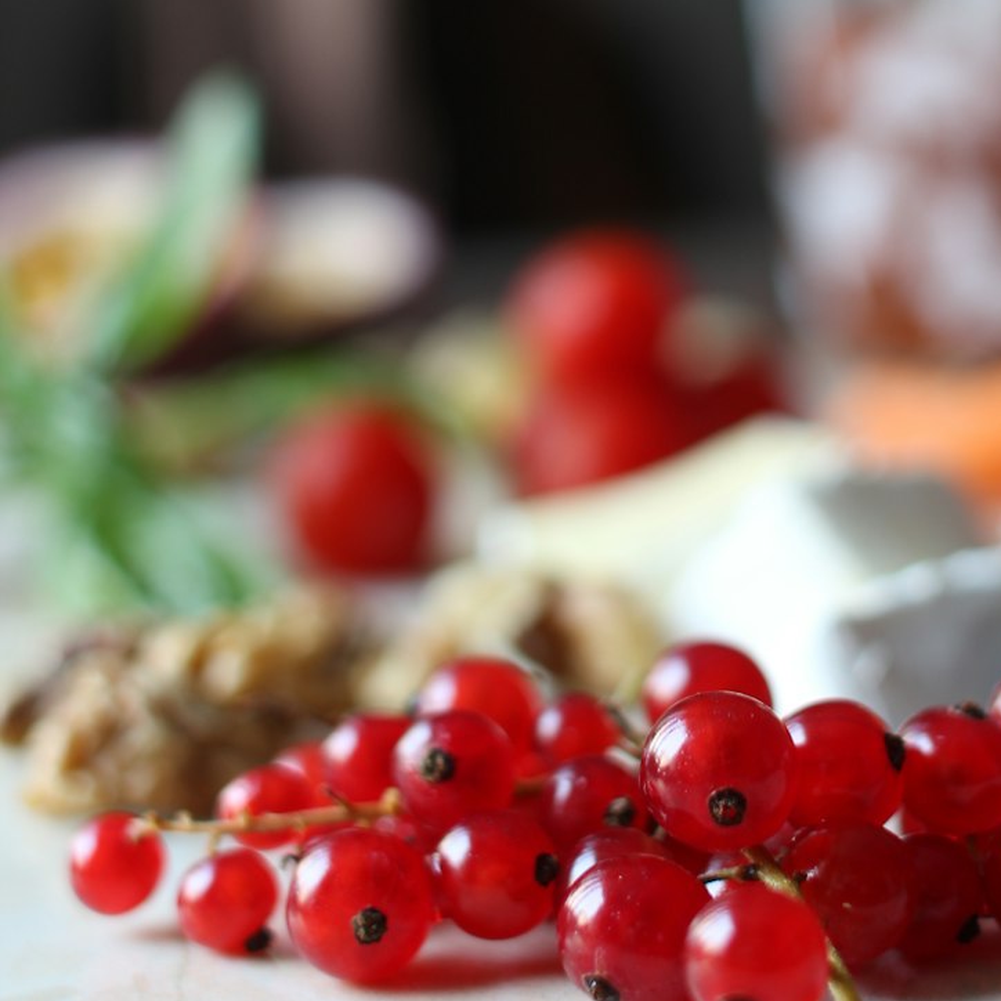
The estimated distance from the red tomato at (600, 432) to the green herb leaf at (183, 227) is 2.5 in.
Looking through the camera, the green herb leaf at (183, 227) is about 15.9 in away.
The actual distance between the white cheese wedge at (873, 589) and the surface at (860, 221) is close to 6.4 in.
